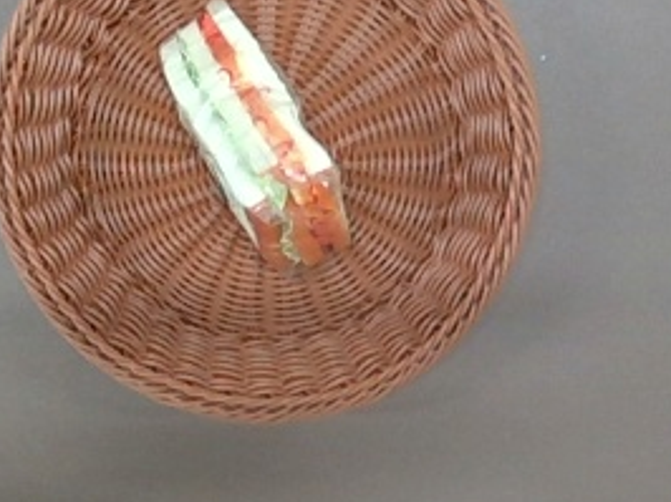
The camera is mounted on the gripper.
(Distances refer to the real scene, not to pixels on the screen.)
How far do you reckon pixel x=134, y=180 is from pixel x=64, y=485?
7.9 in.
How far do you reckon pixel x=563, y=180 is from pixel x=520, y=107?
3.1 in.
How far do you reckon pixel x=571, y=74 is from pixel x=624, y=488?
10.3 in.
